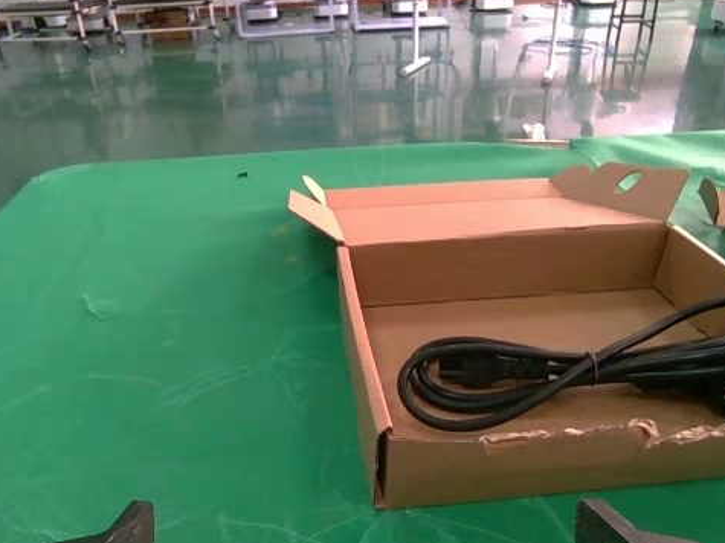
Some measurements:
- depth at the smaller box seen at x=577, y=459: 29.4 centimetres
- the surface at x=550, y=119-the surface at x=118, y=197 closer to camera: the surface at x=118, y=197
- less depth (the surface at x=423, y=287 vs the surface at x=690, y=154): the surface at x=423, y=287
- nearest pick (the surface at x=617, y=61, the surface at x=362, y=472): the surface at x=362, y=472
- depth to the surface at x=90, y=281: 49.9 centimetres
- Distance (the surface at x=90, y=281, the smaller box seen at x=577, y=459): 40.1 centimetres
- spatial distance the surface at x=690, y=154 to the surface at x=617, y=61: 359.7 centimetres
